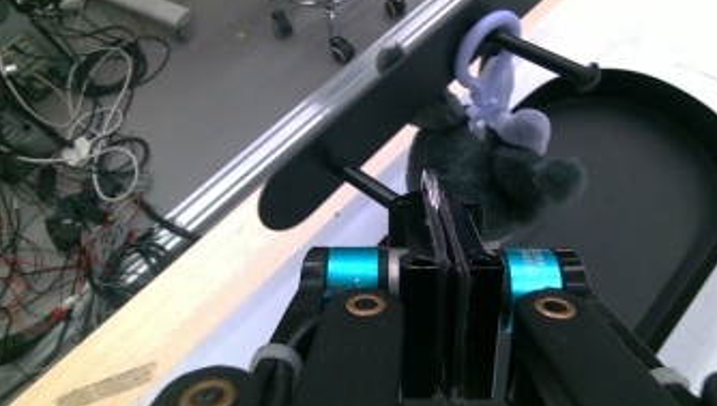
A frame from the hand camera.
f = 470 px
Seen from the camera, which is farther off, the surface at (x=625, y=301) or the surface at (x=16, y=16)?
1. the surface at (x=16, y=16) 2. the surface at (x=625, y=301)

1. the surface at (x=16, y=16)

Let me know the depth of the surface at (x=48, y=329).
1. 10 inches 2. 5 inches 3. 20 inches 4. 41 inches

4. 41 inches

Can you see whether the surface at (x=123, y=20) or the surface at (x=711, y=18) is farther from the camera?
1. the surface at (x=123, y=20) 2. the surface at (x=711, y=18)

1. the surface at (x=123, y=20)

Find the depth of the surface at (x=89, y=52).
1. 31 inches 2. 55 inches

2. 55 inches

Please tell me the depth of the surface at (x=655, y=263) as seen from the camera.
1. 19 inches 2. 11 inches

2. 11 inches

Could you work out the distance between the surface at (x=16, y=16) and the surface at (x=625, y=301)?
1. 36 inches 2. 58 inches

2. 58 inches

